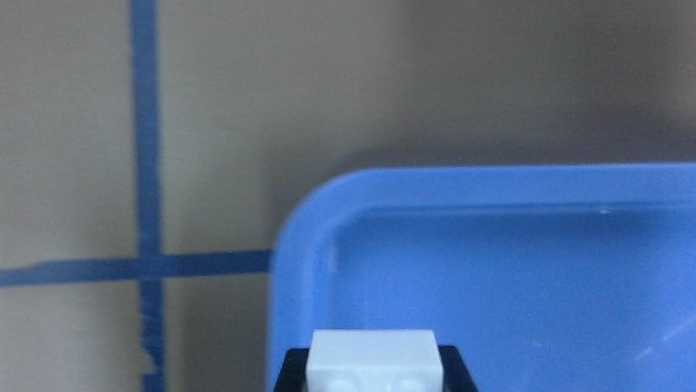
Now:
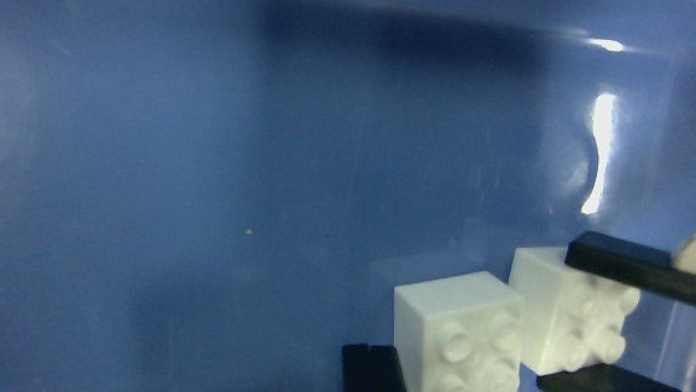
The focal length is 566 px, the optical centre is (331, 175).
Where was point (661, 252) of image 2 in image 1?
on the gripper
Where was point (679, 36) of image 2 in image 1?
out of view
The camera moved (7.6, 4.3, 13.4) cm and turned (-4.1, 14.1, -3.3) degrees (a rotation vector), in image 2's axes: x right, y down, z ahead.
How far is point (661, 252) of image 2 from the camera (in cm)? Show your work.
In image 1: it moves with the camera, so can't triangulate
Estimated depth ~ 16.1 cm
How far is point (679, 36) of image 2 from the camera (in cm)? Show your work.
In image 1: out of view, so can't triangulate
Estimated depth ~ 17.4 cm
